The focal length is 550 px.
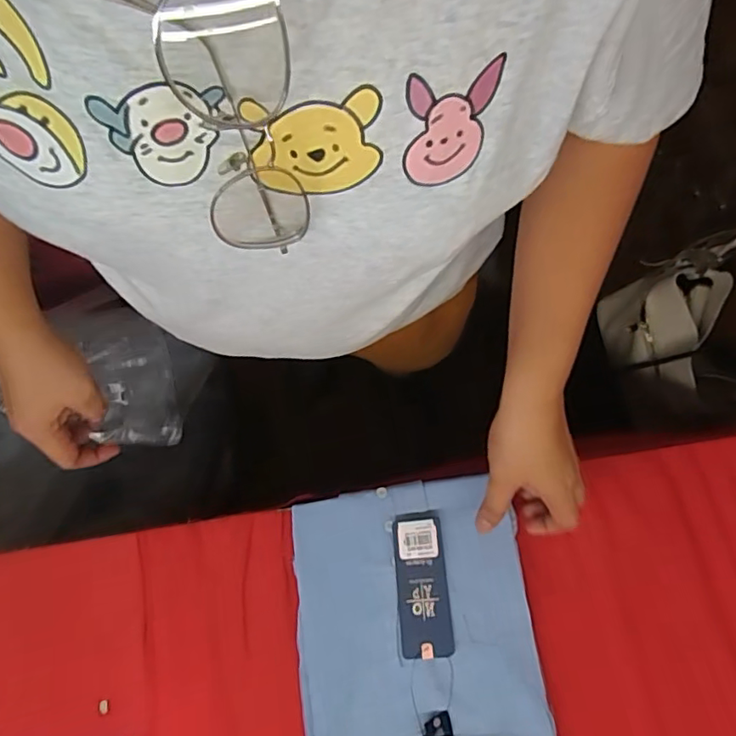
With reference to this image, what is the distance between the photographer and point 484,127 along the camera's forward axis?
9.44 inches

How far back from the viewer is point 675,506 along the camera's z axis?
0.556 meters

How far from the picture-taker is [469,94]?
0.734 ft

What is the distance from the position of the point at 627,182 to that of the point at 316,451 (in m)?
1.086

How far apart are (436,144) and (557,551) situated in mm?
449

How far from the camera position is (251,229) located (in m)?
0.273

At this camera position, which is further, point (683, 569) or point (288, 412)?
point (288, 412)

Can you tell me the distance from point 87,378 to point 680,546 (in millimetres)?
578

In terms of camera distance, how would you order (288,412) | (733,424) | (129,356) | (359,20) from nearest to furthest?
(359,20) < (129,356) < (733,424) < (288,412)

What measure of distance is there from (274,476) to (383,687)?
808mm

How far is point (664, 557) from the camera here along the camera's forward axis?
534 mm

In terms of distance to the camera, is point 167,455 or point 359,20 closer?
point 359,20

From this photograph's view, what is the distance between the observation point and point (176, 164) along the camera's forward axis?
241 millimetres

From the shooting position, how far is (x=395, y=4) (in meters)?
0.194

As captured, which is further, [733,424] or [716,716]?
[733,424]

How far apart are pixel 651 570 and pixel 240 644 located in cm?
40.1

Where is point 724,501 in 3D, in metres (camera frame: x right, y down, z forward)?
(0.354, 0.131, 0.554)

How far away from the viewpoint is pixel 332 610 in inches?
20.17

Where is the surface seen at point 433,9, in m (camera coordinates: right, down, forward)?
(0.024, -0.131, 0.198)

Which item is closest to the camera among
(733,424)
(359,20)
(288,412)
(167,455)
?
(359,20)

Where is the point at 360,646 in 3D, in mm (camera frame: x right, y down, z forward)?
(-7, 251, 505)

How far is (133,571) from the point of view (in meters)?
0.564

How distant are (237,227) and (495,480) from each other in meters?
0.310
